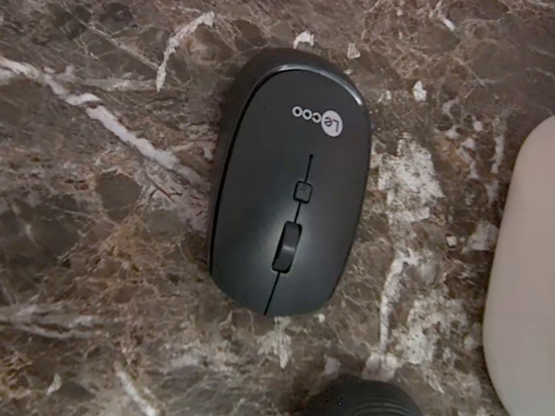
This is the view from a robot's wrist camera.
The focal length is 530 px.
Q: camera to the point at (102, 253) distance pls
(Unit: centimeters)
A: 19.0 cm
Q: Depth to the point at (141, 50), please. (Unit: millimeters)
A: 204 mm
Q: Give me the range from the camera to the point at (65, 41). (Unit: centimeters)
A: 19.3 cm
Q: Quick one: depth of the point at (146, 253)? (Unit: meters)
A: 0.196 m
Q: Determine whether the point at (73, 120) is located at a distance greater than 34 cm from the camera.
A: No
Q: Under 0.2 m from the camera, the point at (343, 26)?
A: No
